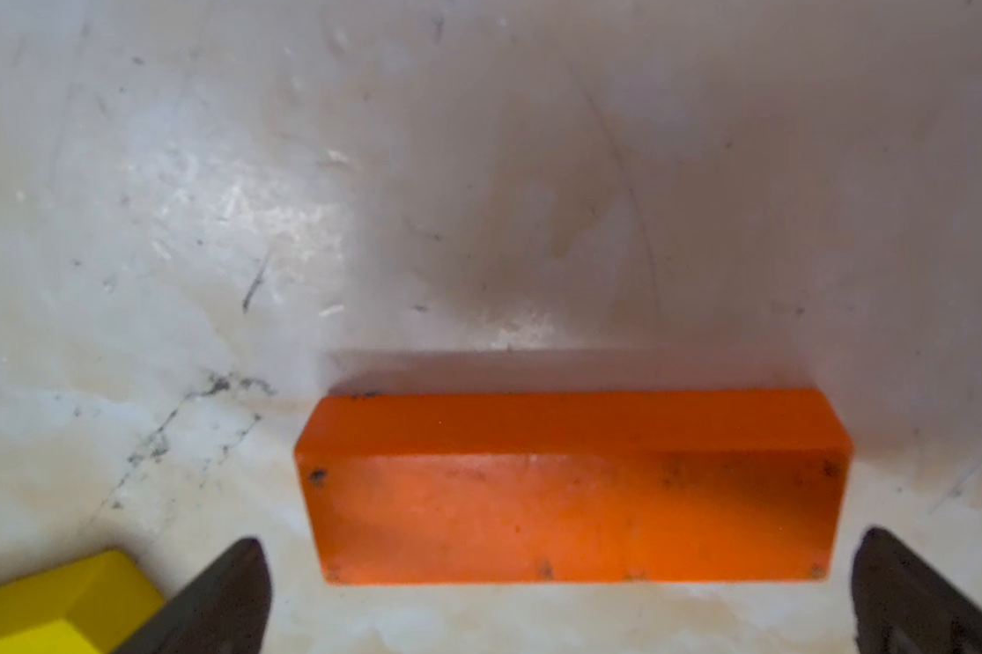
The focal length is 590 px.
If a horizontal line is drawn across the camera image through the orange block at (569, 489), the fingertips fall below it.
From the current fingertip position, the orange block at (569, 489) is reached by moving 3mm right, 12mm up and 7mm forward.
